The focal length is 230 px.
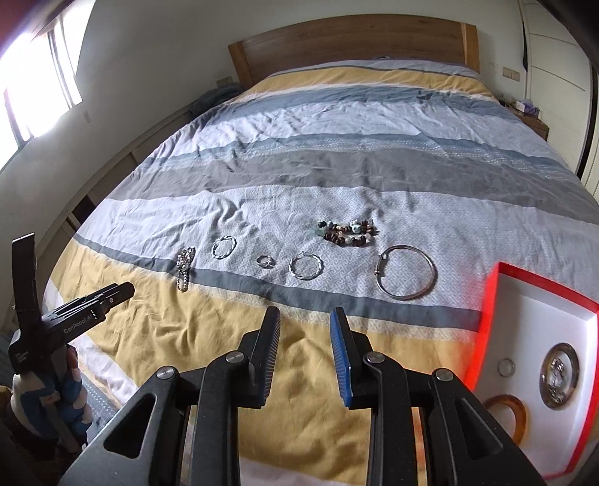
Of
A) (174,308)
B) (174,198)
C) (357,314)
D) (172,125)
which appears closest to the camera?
(357,314)

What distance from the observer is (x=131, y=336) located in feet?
0.819

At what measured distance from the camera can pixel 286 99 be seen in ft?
2.997

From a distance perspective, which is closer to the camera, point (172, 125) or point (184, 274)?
point (184, 274)

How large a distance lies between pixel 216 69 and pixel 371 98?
63.89 inches

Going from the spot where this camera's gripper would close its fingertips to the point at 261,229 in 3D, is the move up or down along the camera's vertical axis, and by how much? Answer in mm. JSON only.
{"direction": "up", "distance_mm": 74}

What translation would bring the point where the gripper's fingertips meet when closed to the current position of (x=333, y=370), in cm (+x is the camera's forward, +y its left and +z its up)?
(6.4, -2.5, -7.0)

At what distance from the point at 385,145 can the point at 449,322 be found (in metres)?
0.387

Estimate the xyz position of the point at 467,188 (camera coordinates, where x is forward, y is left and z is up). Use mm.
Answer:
(293, -260, 107)

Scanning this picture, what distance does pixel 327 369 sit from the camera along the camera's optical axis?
0.641 feet

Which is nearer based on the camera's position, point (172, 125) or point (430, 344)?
point (430, 344)

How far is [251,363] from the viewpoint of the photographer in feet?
0.250

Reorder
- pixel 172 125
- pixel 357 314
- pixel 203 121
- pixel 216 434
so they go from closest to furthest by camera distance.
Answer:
pixel 216 434
pixel 357 314
pixel 203 121
pixel 172 125

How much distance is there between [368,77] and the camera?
930 millimetres

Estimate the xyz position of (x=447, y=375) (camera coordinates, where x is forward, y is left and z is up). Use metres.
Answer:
(0.059, -0.048, -0.041)

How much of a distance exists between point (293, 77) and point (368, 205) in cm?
126.5

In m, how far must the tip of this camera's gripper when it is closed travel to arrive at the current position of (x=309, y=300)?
0.116

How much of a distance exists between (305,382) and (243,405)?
0.148 meters

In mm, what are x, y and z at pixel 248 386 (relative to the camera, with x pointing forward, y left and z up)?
(66, 19, -44)

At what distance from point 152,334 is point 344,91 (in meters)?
1.072

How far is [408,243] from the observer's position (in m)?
0.260

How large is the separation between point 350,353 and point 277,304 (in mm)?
177

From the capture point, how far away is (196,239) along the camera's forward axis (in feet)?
1.147

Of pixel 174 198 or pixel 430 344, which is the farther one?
pixel 174 198

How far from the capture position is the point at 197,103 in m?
1.496

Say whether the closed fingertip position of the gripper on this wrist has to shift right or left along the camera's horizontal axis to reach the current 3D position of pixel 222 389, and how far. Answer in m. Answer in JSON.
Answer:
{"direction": "left", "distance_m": 0.027}

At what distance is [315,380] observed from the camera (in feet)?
0.624
